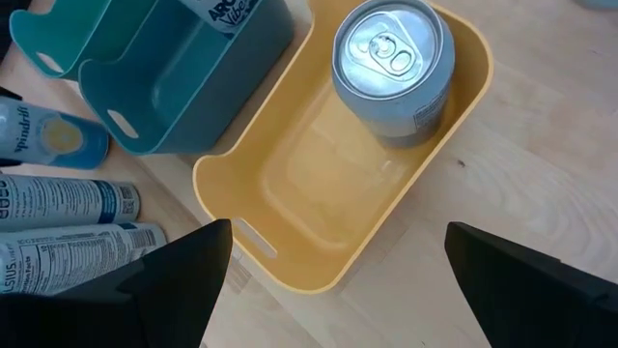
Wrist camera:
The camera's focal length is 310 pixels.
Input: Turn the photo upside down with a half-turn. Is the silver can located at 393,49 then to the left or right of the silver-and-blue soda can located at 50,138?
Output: Left
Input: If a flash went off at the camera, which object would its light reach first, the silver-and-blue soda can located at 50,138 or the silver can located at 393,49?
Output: The silver can
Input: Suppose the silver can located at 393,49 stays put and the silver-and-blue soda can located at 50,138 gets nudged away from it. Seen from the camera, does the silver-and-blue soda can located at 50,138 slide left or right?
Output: Left
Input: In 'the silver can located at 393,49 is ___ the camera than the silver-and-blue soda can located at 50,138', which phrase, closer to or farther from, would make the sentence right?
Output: Closer to
